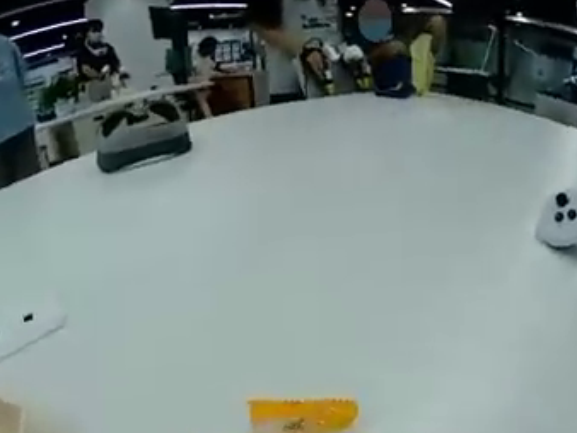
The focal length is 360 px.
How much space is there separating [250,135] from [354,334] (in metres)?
0.547

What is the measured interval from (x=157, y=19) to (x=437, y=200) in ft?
11.630

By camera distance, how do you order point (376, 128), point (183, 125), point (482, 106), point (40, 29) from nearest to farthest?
point (183, 125) → point (376, 128) → point (482, 106) → point (40, 29)

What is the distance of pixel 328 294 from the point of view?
23.2 centimetres

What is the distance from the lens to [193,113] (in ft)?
11.907

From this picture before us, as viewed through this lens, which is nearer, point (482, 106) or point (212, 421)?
point (212, 421)

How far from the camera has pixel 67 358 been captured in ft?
0.595

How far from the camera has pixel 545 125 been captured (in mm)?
994

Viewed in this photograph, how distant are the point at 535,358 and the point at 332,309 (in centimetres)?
13.3

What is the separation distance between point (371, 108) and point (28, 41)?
17.943ft

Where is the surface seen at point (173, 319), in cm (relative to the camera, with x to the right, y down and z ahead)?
(-7.4, 6.4, 21.4)

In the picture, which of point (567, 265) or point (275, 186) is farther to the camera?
point (275, 186)

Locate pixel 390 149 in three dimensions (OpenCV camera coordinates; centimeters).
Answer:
(16.2, -11.2, 56.2)

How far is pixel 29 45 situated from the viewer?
3.855 meters

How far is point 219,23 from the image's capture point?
5.063 metres

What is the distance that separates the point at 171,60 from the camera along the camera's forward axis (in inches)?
129.32

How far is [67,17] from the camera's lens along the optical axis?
161.21 inches

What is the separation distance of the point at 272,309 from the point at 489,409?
0.465ft

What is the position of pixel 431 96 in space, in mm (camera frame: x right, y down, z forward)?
(581, -516, 1359)

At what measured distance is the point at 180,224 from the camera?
0.343 metres

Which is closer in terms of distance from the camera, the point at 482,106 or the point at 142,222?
the point at 142,222

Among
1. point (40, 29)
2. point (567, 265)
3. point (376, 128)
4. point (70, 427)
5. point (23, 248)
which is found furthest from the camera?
point (40, 29)

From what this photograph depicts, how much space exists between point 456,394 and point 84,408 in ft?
0.644
